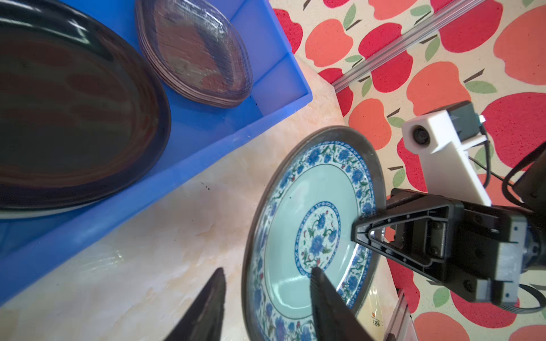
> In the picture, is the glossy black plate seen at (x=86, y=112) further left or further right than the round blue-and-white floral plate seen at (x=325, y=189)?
Left
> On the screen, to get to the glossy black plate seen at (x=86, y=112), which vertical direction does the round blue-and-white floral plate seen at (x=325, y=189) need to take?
Up
